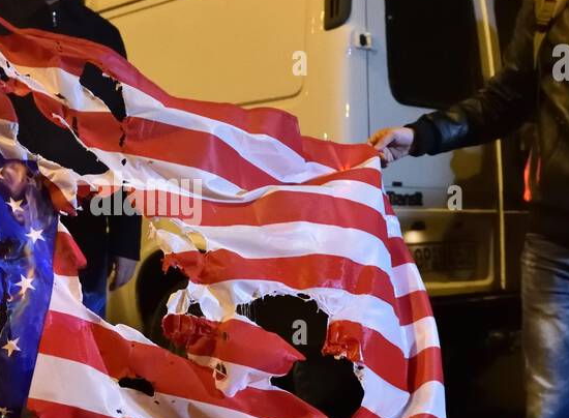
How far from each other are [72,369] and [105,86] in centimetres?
93

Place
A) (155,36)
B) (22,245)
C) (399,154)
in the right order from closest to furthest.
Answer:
(22,245) → (399,154) → (155,36)

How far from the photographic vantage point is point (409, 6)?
5.28m

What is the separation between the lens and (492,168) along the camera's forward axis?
5.53 metres

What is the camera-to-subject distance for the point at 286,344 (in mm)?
2869

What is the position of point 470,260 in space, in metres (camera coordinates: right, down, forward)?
(0.97, 0.27, 5.42)

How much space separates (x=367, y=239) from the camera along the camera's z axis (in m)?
3.06

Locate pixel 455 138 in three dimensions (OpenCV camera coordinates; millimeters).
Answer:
(552, -230, 3375)

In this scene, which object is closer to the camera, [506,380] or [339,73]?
[339,73]

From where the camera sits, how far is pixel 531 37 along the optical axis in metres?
3.36

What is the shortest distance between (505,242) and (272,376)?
301cm

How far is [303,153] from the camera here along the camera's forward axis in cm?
323

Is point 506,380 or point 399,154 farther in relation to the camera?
point 506,380

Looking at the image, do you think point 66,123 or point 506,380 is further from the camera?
point 506,380

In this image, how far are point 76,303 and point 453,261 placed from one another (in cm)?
293

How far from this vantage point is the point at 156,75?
5.91 metres

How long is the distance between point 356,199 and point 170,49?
9.79ft

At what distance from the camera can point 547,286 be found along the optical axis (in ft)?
10.5

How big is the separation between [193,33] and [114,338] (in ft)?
10.5

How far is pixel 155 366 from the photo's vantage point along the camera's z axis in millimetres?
2726

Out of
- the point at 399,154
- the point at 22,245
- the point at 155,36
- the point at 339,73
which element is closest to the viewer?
the point at 22,245

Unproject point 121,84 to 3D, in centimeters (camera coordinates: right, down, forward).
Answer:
(-51, -39, 308)

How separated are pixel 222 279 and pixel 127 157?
1.57 feet
